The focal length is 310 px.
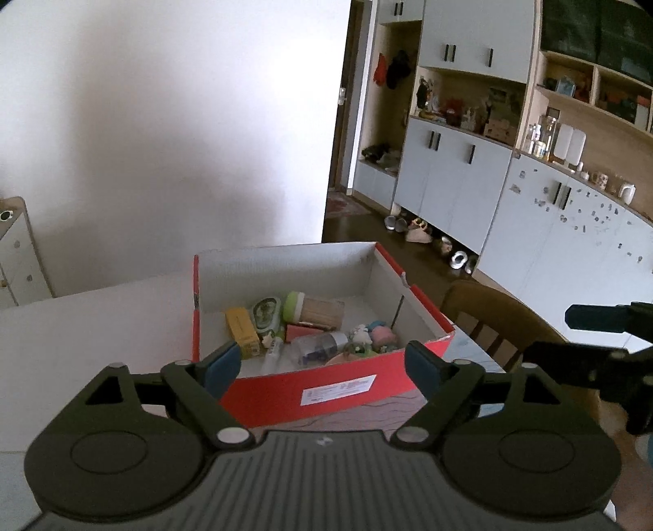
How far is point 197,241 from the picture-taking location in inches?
44.93

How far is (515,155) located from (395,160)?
1.23 meters

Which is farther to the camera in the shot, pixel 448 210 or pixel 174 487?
pixel 448 210

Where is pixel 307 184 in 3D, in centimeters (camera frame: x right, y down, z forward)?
(-6.2, -36.5, 125.3)

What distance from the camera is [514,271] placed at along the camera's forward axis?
5.522 feet

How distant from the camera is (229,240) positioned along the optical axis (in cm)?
121.4

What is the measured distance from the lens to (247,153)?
41.42 inches

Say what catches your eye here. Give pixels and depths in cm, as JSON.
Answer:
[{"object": "white table", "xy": [94, 322], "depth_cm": 37.3}, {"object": "red box", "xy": [326, 387], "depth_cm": 27.7}]

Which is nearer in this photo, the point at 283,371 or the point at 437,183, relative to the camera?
the point at 283,371

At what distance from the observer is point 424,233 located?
229.4cm

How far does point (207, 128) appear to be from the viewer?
3.023 feet

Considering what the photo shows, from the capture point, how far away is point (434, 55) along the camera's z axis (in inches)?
67.86

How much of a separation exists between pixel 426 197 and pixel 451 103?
0.85m

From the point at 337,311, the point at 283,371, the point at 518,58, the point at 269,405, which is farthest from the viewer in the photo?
the point at 518,58

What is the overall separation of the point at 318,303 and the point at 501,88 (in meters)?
2.28

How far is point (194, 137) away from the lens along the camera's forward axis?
36.14 inches

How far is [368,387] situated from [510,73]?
6.543 ft

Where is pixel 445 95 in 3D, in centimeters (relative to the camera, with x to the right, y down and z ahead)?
(101.7, -145.4, 207.5)
